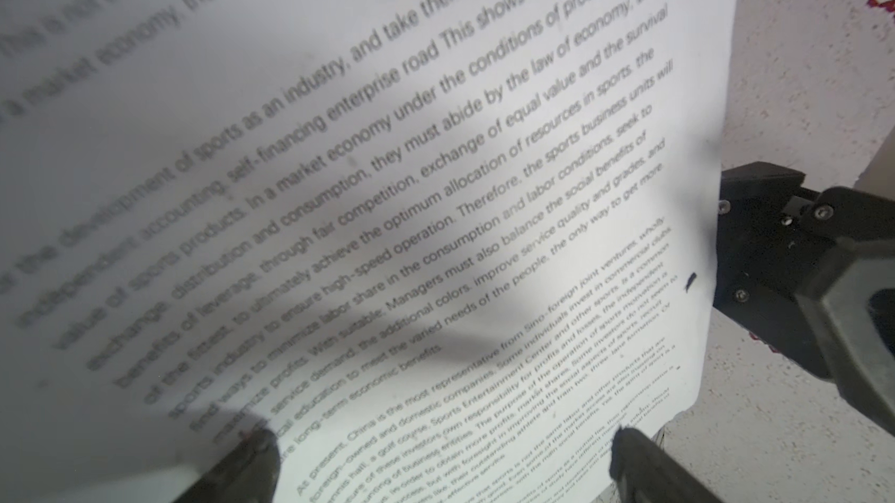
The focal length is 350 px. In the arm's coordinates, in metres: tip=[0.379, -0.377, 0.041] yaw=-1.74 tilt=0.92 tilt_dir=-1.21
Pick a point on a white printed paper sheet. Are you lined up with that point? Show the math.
White printed paper sheet: at (412, 151)
Spot straight below the gripper: (381, 415)
Offset right in the picture ~ -0.011 m (as if seen from straight overhead; perspective puts the point's pixel right of the landing spot)
Offset up in the picture ~ 0.072 m
Picture right, in the arm's axes = (cos(yaw), sin(yaw)) = (cos(-1.74), sin(-1.74)) = (-0.168, -0.986)
Picture up, in the arm's axes = (-sin(yaw), cos(yaw)) = (0.986, -0.168)
Move = offset right * picture right + offset up * picture up = -0.011 * (-0.168, -0.986) + 0.072 * (0.986, -0.168) = (0.073, -0.001) m
New position = tip + move = (0.379, -0.377) + (0.073, -0.001) = (0.452, -0.378) m
Length of the move = sqrt(0.073**2 + (-0.001)**2) = 0.073 m
Lined up (within 0.02 m)? 0.073 >= 0.02, so no
